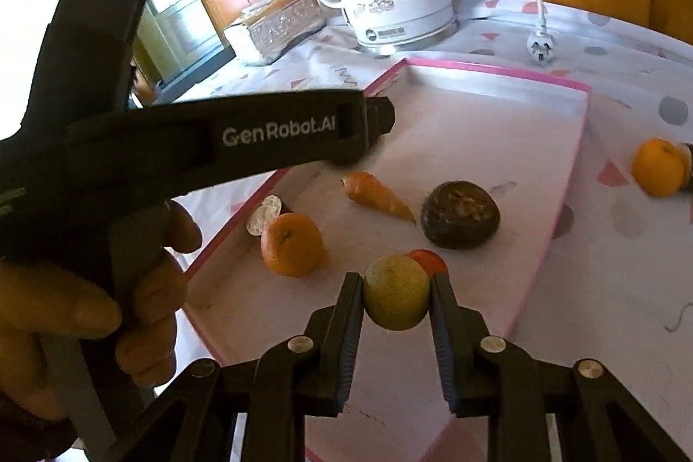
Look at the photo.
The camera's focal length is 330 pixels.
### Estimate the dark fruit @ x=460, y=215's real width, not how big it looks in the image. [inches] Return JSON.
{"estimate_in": 1.8}

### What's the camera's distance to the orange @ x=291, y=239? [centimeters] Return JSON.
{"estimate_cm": 18.3}

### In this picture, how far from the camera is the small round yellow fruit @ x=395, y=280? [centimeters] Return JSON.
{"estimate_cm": 11.2}

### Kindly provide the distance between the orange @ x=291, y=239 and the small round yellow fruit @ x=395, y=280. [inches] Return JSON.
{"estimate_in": 3.7}

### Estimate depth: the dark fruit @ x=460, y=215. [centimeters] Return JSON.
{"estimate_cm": 17.6}

